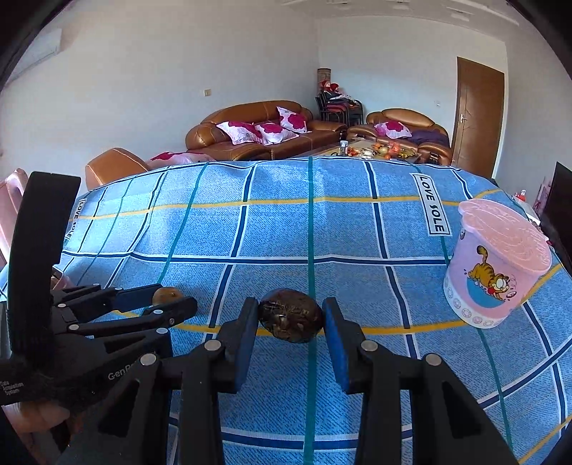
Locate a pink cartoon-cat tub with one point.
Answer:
[495, 265]

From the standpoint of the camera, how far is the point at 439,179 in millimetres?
246

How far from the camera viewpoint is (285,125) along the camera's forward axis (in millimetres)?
2526

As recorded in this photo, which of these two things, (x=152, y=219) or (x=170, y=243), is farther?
(x=152, y=219)

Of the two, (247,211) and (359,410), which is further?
(247,211)

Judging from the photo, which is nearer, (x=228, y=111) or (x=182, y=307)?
(x=182, y=307)

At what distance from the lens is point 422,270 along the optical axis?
0.194 meters

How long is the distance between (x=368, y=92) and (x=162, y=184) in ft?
13.548

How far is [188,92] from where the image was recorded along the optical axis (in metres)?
1.864

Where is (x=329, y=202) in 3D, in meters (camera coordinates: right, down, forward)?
(0.047, -0.051, 0.246)

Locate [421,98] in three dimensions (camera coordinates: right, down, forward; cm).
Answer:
(221.9, -245.7, 253.2)

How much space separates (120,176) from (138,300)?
1070mm

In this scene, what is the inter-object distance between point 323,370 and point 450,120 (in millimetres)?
4127

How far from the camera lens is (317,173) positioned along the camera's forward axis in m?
0.262

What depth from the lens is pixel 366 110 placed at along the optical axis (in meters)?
3.221

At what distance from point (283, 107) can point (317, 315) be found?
3.270 metres

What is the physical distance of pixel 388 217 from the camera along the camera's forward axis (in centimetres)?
23.2

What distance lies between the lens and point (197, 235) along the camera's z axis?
0.799 ft
